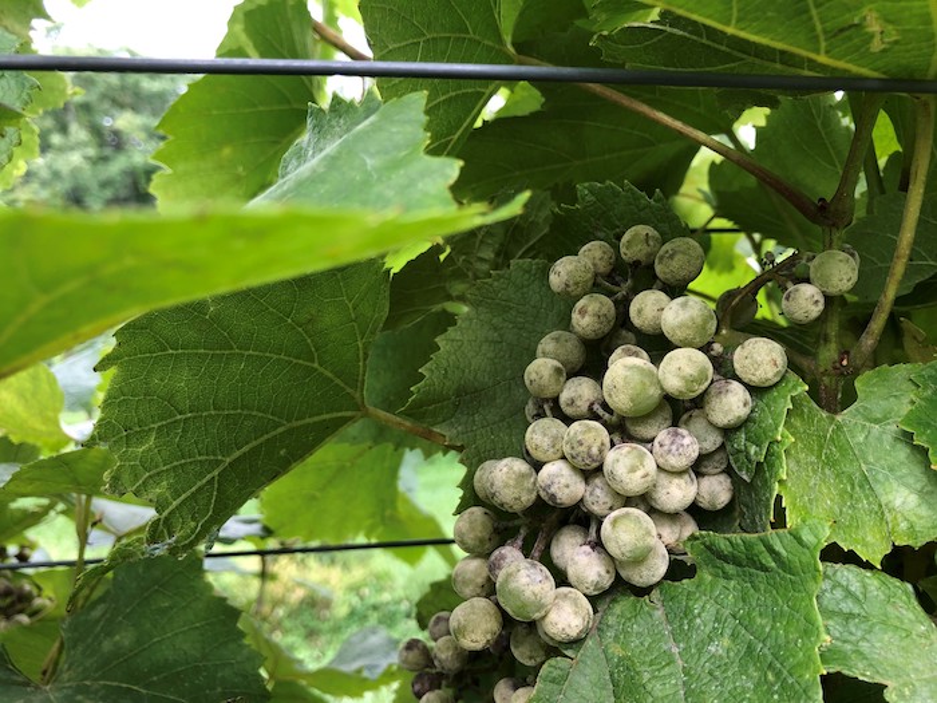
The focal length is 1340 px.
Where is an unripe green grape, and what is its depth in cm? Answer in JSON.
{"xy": [632, 387], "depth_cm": 30.3}
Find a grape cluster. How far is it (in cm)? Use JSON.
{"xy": [596, 466], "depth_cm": 30.9}
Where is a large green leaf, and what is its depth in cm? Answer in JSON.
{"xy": [236, 394], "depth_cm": 35.2}
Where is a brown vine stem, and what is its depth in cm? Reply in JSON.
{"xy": [410, 427], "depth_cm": 37.5}
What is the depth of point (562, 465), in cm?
31.1
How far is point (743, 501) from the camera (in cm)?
31.5
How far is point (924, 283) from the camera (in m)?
0.374
